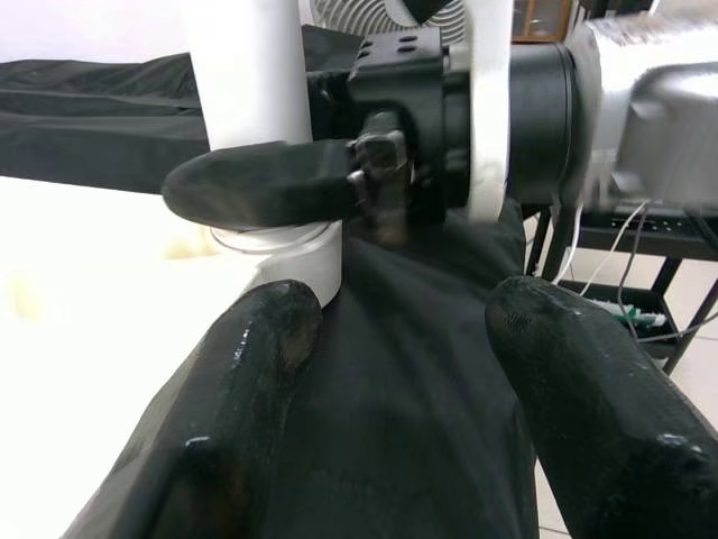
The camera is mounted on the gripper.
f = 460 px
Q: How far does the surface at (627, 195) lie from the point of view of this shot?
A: 0.127 metres.
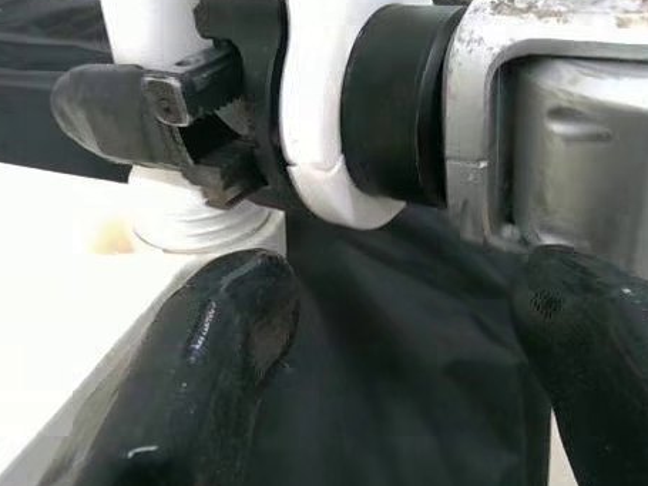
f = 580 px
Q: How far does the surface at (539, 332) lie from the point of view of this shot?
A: 0.087 metres.
